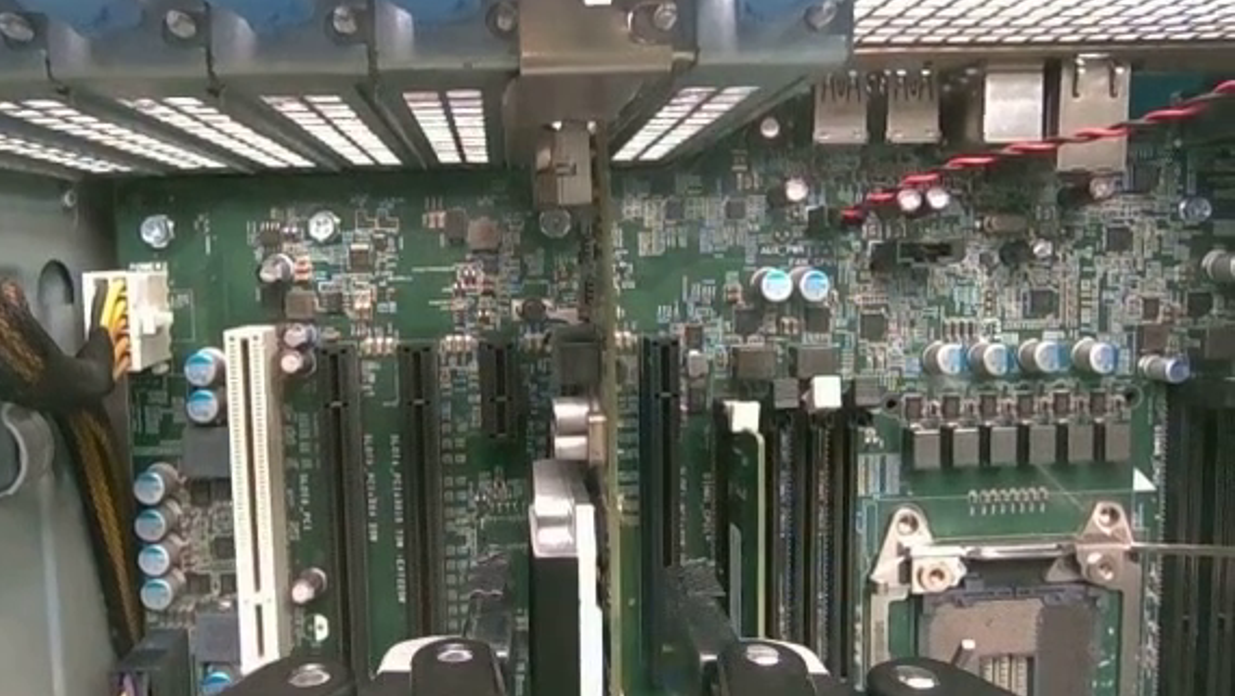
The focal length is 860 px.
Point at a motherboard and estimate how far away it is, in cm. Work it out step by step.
Pixel: (885, 410)
Edges: (139, 532), (1167, 403)
Size in the image = sqrt((1167 - 139)**2 + (532 - 403)**2) = 1036 px
Real size ~ 27.4 cm
Distance from the camera = focal length * real size / size in the image = 860 * 27.4 / 1036 = 22.7 cm
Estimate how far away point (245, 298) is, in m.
0.217
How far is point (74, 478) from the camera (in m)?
0.205
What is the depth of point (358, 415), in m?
0.219
